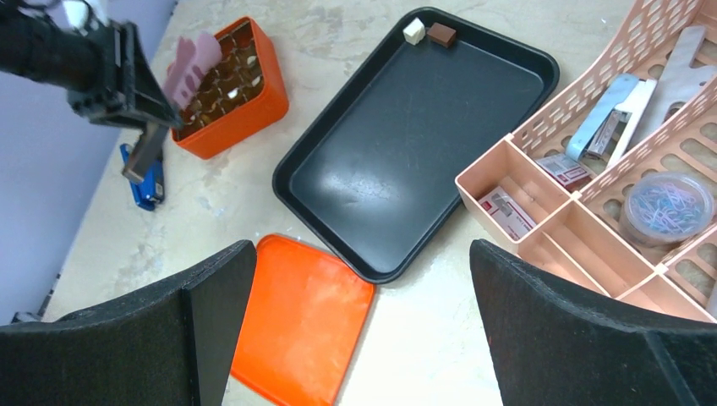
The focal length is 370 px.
Operator: State the lateral offset of the black tray @ (431, 101) with respect to the gripper tips. (in cm)
Robot: right by 9.0 cm
Operator: Sideways move to line up with the brown chocolate @ (441, 34), please. (in cm)
Robot: right by 10.5 cm
Operator: Determine whether the orange lid @ (309, 298) is within 14 cm of the end-effector fingertips. Write 1 for yes and 0 for no.
Robot: 0
Operator: the depth at the brown chocolate @ (441, 34) in cm?
Robot: 49.7 cm
Operator: How far ahead of your fingertips is the black tray @ (431, 101), counting only the way the gripper faces in cm?
Robot: 33.8 cm
